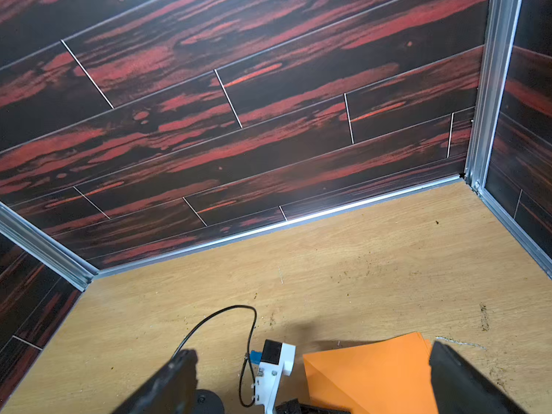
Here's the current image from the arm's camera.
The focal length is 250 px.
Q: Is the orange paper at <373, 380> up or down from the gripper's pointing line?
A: It's down.
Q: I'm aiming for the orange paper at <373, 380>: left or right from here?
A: I'd say right.
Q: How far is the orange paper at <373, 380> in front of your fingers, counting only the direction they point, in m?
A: Close to 0.170 metres.
